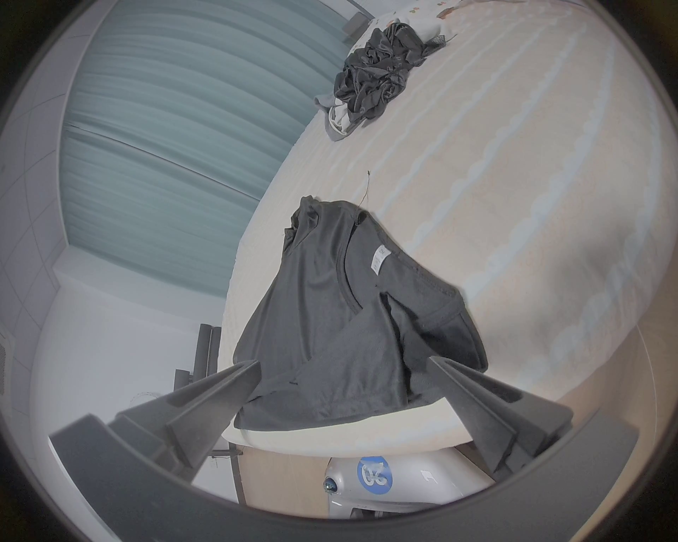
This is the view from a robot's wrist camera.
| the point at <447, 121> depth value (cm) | 17.6 |
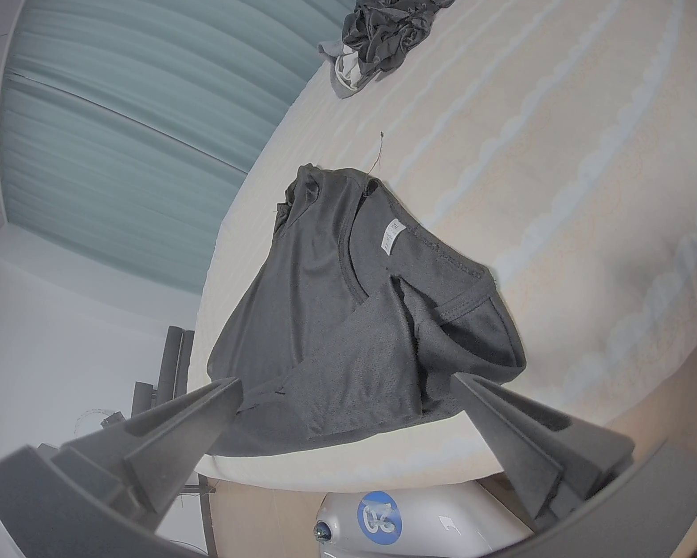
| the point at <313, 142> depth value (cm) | 47.5 |
